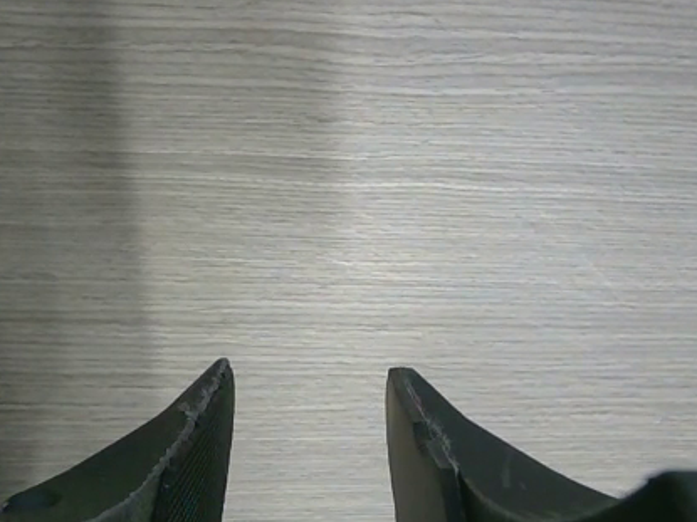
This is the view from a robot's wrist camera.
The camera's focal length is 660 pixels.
Measured from the camera, point (360, 311) is 279 millimetres away.
Measured from the camera, point (476, 338) is 289 millimetres away.
As far as I can tell, point (279, 318) is 276 millimetres from the camera.
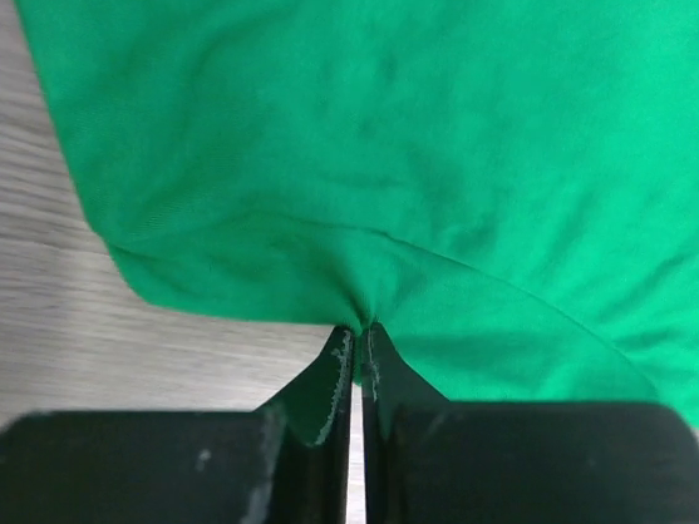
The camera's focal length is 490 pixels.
Measured from the camera, point (492, 237) is 152 millimetres away.
Measured from the camera, point (300, 132) is 136 millimetres away.
As far as I can tell, point (210, 325) is 154 millimetres from the camera.
